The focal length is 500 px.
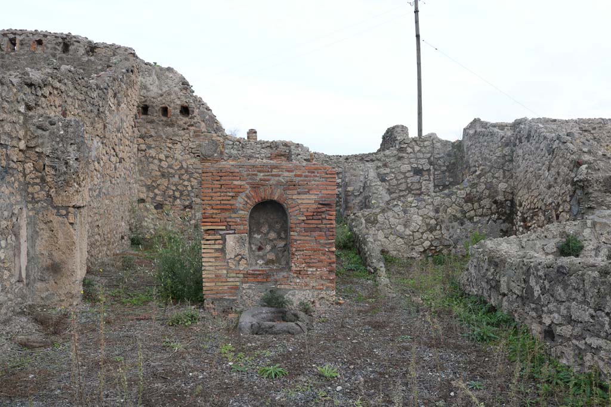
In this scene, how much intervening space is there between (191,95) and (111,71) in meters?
2.19

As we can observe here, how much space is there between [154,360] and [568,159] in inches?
281

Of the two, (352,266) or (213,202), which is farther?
(352,266)

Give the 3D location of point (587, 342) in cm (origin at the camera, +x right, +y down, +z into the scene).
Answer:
(234, 116, 414)

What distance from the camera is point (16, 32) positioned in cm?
1195

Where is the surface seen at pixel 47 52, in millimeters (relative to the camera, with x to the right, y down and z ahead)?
(-6108, -3587, 11828)

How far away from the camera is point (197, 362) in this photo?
15.6ft

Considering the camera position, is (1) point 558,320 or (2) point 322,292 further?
(2) point 322,292

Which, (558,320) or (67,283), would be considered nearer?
(558,320)

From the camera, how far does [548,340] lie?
4.77 meters

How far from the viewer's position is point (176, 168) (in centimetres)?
1208

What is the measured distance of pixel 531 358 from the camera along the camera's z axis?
463 cm

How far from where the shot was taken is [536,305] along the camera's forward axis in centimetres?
507

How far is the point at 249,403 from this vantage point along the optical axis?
3.95 metres

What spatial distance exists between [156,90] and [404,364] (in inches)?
381

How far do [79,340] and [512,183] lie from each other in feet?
28.2

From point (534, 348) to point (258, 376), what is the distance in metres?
2.58

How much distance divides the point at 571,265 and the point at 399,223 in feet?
17.8

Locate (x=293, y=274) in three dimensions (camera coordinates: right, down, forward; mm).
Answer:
(-153, 936, 6586)

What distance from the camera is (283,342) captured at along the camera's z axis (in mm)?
5324

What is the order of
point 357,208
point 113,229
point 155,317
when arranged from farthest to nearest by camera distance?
point 357,208 > point 113,229 > point 155,317

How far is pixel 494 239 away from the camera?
7.46 metres

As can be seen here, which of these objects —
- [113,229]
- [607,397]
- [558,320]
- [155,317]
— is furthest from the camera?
[113,229]
